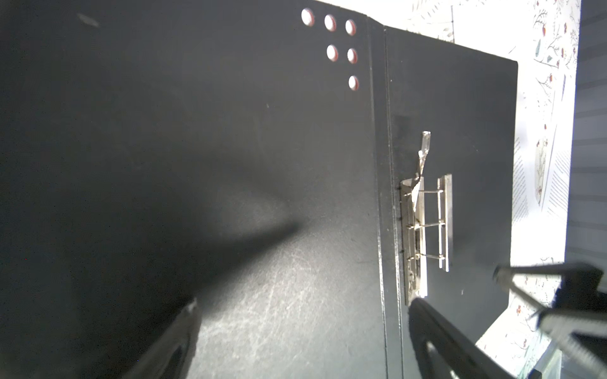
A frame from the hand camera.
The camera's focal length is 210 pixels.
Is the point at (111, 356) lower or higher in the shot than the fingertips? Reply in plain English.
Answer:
In the shot, the point at (111, 356) appears lower than the fingertips.
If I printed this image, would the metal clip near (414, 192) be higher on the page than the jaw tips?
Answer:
Yes.
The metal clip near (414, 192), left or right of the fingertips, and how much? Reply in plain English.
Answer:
The left/right displacement of the metal clip near (414, 192) relative to the tool tip is 89 millimeters to the right.
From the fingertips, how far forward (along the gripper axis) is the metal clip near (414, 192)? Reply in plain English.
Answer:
Counting only the direction the gripper points, the metal clip near (414, 192) is ahead of the jaw tips by 86 millimeters.
